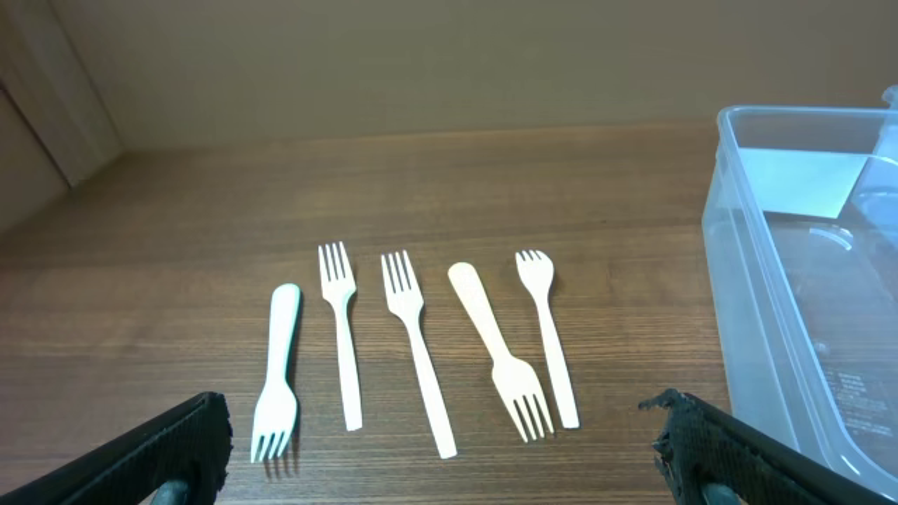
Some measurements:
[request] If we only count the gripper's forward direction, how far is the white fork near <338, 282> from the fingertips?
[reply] 25.6cm.
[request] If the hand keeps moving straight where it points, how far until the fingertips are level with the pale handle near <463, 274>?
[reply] 25.5cm.
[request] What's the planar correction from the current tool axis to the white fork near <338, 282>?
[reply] Left by 9.2cm and down by 11.5cm.
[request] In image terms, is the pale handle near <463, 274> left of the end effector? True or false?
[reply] False.
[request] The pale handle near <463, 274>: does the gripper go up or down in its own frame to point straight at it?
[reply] Down.
